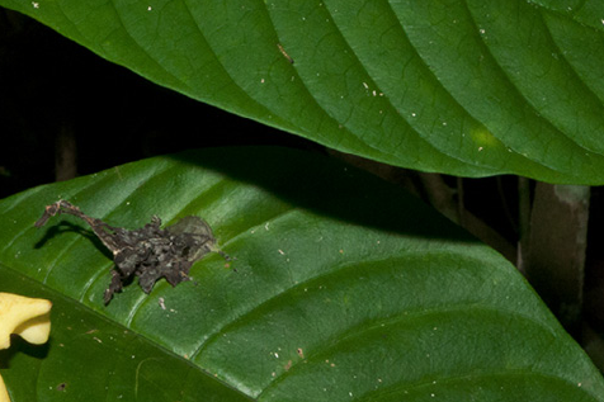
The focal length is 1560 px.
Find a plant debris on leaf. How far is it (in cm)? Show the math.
Position in the image: (147, 247)
Opposite edges: (36, 225), (229, 258)
Apparent size = √((229 − 36)² + (258 − 225)²) = 196 px
Actual size ≈ 4.1 cm
Distance = focal length × actual size / apparent size = 1560 × 4.1 / 196 = 32.6 cm
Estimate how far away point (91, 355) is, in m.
0.311
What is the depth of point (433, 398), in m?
0.319
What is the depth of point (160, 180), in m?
0.348
